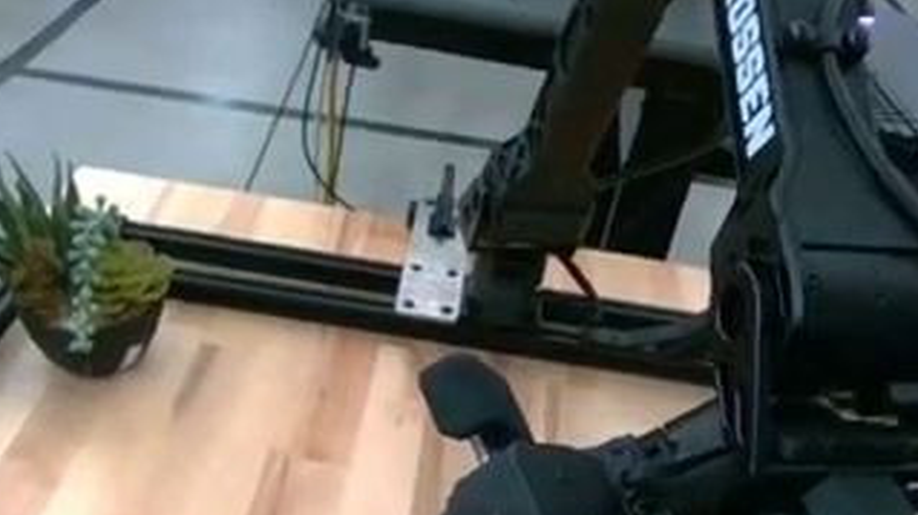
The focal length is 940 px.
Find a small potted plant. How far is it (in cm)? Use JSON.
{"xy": [84, 277], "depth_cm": 61.4}
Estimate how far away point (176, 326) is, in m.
0.715
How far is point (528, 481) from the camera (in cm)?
32.4
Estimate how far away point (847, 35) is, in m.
0.332
